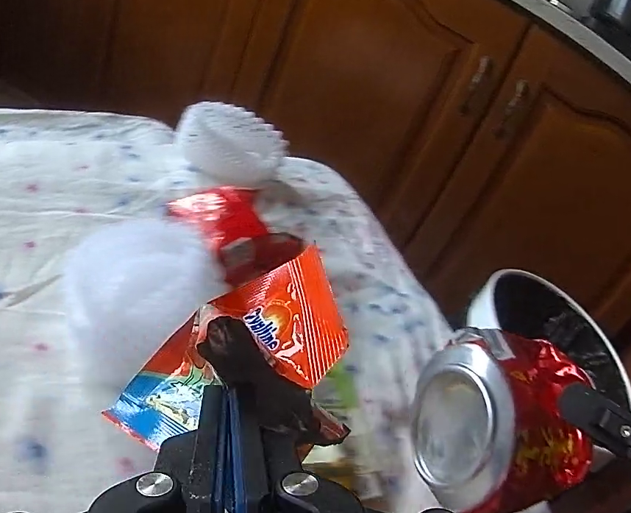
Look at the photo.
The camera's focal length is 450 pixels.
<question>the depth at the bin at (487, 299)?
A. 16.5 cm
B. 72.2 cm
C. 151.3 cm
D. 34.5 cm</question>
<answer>D</answer>
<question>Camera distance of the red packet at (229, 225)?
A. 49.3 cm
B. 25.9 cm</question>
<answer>B</answer>
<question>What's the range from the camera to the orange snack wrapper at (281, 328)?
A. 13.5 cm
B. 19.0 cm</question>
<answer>A</answer>
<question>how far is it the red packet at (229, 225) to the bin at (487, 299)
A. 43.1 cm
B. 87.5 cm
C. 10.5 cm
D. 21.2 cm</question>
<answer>D</answer>
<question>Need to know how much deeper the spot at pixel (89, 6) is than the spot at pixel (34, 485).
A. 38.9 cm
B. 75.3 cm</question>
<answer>B</answer>
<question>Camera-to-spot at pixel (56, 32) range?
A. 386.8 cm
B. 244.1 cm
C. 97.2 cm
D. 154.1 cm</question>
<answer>C</answer>
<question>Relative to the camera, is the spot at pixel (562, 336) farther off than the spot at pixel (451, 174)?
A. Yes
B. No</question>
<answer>B</answer>
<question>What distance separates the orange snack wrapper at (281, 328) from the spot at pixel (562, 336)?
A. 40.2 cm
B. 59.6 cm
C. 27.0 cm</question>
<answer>A</answer>
